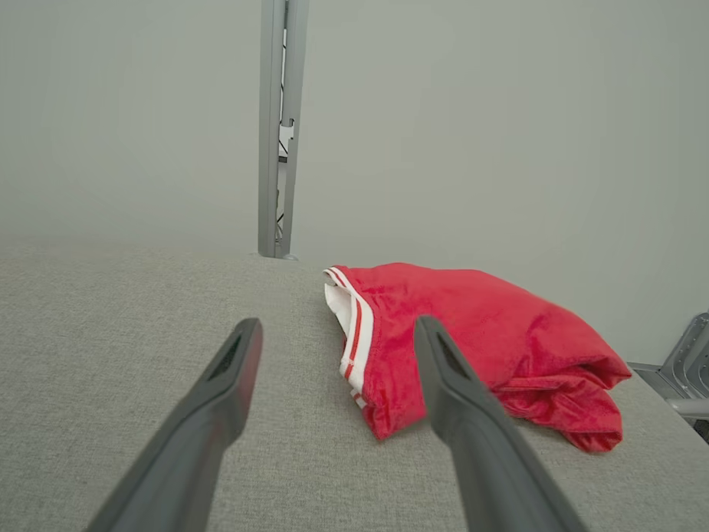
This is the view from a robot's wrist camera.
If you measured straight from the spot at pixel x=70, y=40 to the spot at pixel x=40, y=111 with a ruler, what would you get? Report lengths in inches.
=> Roughly 5.5 in.
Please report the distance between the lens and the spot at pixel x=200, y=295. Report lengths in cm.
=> About 35.4 cm from the camera.
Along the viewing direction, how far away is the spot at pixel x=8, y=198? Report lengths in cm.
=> I'd say 70.5 cm.
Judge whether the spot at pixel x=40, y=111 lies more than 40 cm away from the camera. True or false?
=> true
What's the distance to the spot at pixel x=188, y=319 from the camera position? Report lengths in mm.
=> About 313 mm from the camera.
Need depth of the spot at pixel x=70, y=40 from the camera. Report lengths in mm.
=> That's 617 mm.
